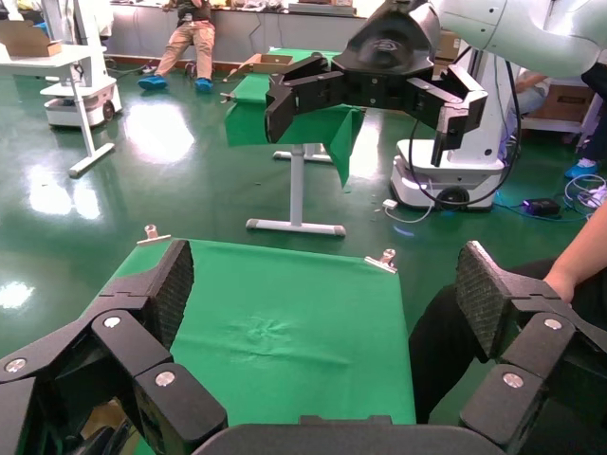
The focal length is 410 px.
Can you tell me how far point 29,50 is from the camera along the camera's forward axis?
9.210 ft

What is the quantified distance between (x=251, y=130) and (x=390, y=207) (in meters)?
1.305

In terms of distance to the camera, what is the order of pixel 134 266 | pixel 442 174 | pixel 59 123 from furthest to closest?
pixel 59 123 > pixel 442 174 > pixel 134 266

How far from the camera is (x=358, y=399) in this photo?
0.656 metres

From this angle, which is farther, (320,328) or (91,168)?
(91,168)

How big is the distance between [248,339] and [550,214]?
2838mm

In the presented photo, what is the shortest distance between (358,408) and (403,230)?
2.145 metres

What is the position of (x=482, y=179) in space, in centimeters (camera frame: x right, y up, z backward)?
(118.5, 31.7, -274.2)

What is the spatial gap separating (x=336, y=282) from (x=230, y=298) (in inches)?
8.90

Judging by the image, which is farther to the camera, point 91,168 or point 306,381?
point 91,168

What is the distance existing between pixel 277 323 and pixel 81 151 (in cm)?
359.6

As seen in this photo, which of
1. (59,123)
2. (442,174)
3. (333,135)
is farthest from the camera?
(59,123)

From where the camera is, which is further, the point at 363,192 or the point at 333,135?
the point at 363,192

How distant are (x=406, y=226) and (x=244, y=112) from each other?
1.360m

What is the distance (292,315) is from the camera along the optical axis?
804 mm

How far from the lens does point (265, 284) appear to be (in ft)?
2.870

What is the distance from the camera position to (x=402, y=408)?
646mm

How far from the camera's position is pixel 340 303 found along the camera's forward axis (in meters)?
0.836

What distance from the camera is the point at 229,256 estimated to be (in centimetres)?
95.6

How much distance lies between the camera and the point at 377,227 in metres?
2.707

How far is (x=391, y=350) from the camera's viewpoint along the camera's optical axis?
0.743m

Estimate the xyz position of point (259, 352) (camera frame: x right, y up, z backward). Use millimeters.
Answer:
(-78, -221, -727)

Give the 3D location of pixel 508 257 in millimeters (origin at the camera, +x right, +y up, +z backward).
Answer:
(1247, -182, -2504)
